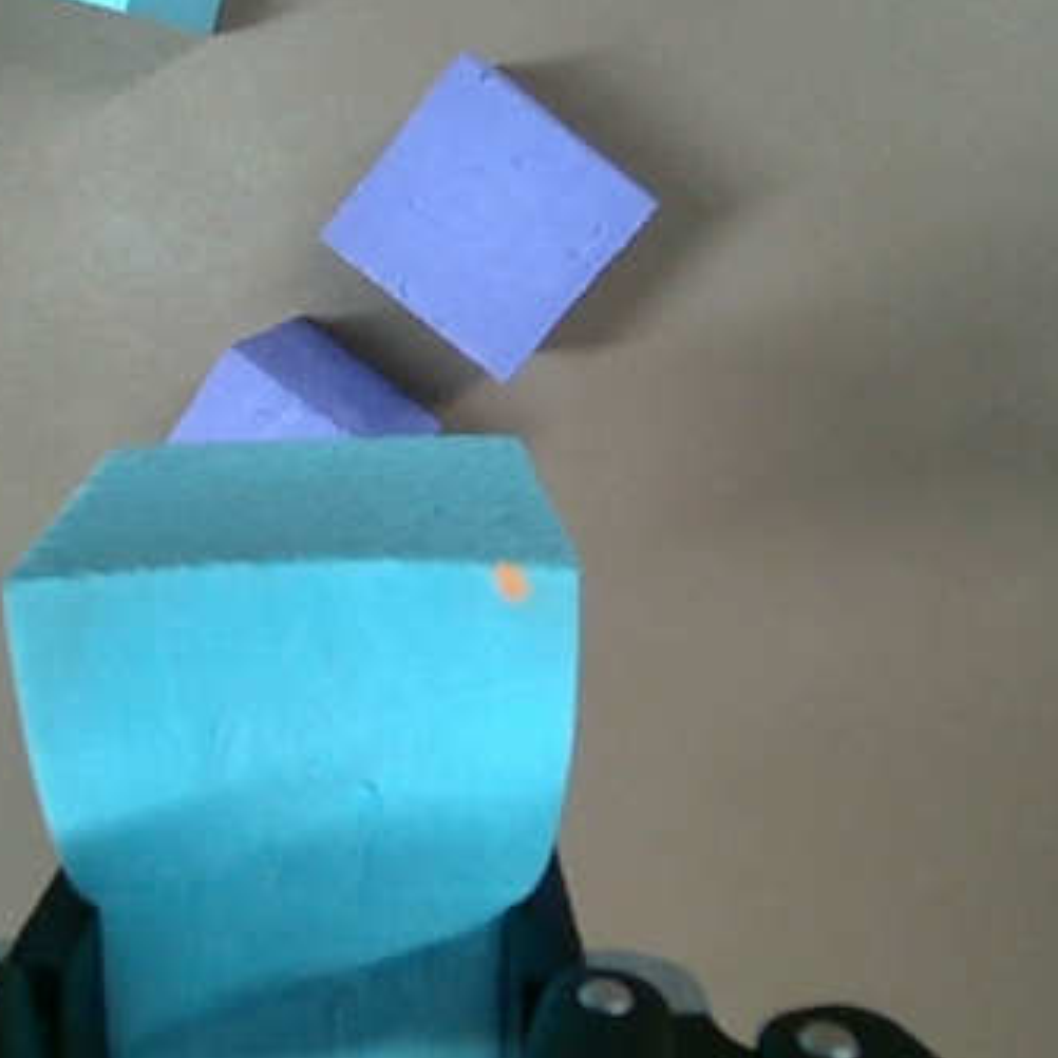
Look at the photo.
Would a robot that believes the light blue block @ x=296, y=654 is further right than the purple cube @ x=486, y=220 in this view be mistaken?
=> Yes
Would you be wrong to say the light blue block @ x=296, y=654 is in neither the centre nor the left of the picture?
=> Yes
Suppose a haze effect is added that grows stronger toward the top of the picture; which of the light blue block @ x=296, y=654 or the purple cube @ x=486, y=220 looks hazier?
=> The purple cube
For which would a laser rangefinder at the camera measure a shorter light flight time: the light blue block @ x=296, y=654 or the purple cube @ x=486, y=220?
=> The light blue block
